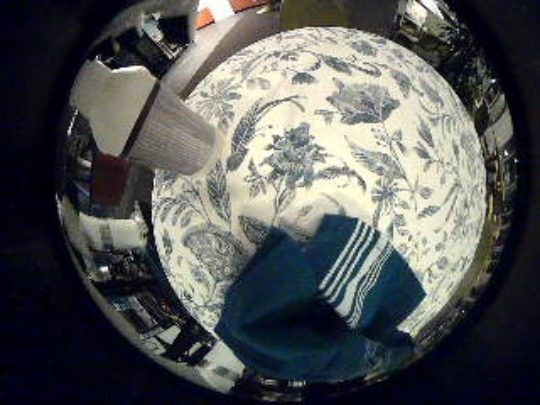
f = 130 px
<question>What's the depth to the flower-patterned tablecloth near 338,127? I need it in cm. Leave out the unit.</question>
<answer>14.9</answer>
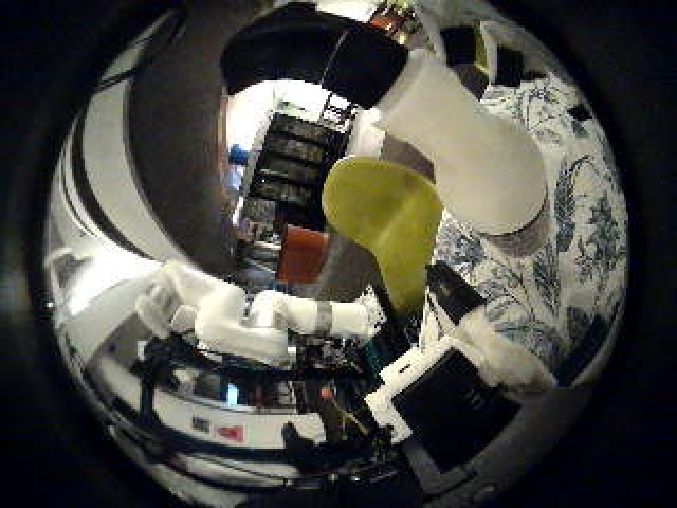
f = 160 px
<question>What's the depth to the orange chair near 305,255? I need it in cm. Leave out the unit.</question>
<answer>287.7</answer>
